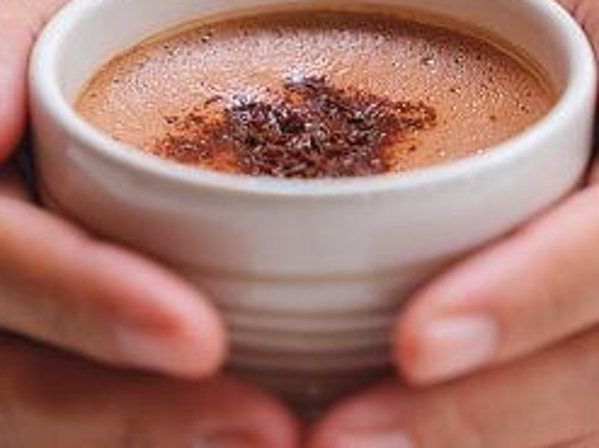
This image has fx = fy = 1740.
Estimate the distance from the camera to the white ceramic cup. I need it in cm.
approx. 25.9 cm
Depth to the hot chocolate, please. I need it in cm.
approx. 32.8 cm
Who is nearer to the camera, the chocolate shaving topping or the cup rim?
the cup rim
